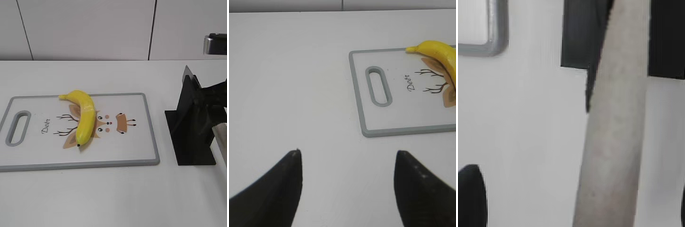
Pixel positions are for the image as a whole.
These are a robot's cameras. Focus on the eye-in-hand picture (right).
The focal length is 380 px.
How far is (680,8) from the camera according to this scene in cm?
22.1

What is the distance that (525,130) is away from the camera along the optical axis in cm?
26.2

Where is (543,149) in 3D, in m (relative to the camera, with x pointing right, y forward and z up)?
(-0.019, 0.264, -0.025)

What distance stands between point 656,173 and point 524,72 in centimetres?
11.0

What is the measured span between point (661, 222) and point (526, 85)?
0.132 m

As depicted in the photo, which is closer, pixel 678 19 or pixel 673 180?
pixel 678 19

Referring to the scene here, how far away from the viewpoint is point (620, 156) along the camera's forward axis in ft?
0.345

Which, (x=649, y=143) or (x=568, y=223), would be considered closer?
(x=649, y=143)

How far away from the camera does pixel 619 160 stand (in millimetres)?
105

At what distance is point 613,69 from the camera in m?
0.101

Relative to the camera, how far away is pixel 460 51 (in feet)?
0.814

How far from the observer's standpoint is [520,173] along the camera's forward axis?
0.890 ft

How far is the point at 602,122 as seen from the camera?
0.104 meters

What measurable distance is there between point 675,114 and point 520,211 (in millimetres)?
130

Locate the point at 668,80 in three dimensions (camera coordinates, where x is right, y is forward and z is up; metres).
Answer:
(0.061, 0.238, 0.021)

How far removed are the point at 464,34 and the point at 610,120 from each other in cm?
16.9

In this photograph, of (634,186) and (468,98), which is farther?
(468,98)
